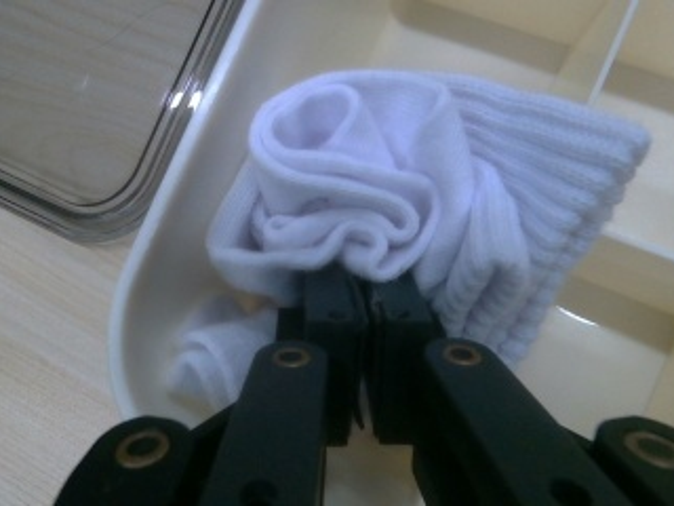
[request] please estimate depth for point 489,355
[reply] It's roughly 7.1cm from the lens.
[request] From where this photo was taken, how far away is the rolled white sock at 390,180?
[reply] 8.8cm, roughly.
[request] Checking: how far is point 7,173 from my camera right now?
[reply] About 16.0cm from the camera.
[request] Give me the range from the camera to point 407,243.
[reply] 8.9cm from the camera.
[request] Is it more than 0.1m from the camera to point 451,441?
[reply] nope
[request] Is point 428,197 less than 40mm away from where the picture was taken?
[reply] nope
